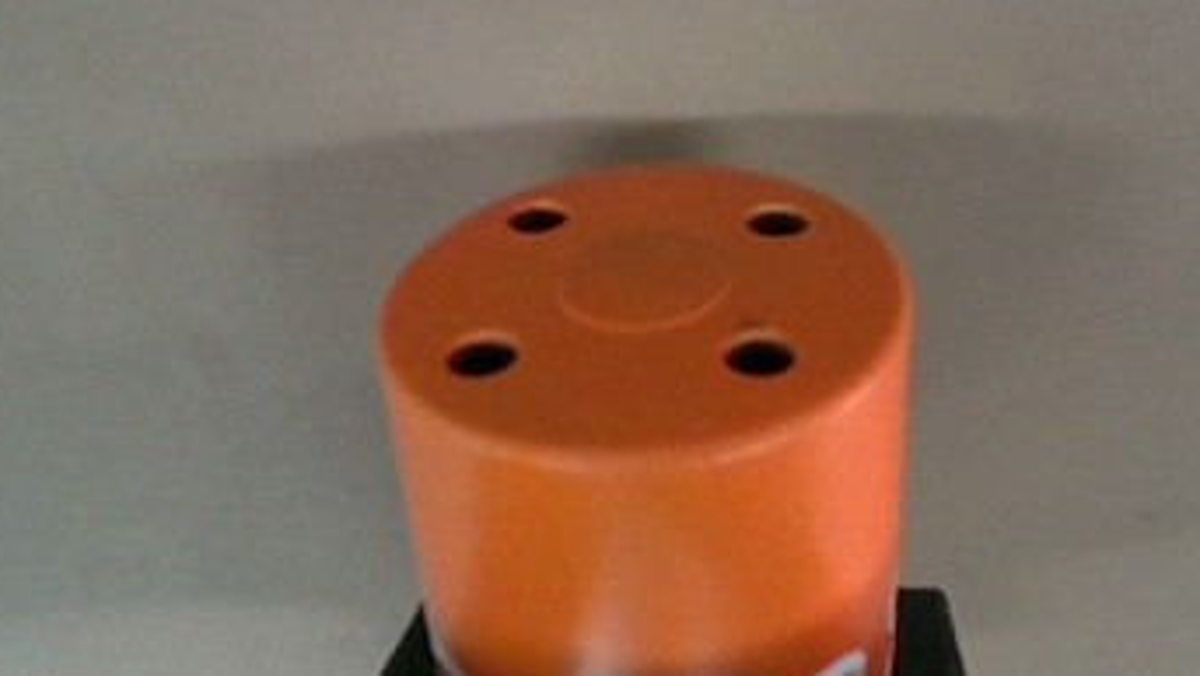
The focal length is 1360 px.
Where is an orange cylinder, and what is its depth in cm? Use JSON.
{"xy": [645, 362], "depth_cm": 10.6}
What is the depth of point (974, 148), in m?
0.157
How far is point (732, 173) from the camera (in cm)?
13.4
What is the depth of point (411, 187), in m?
0.149
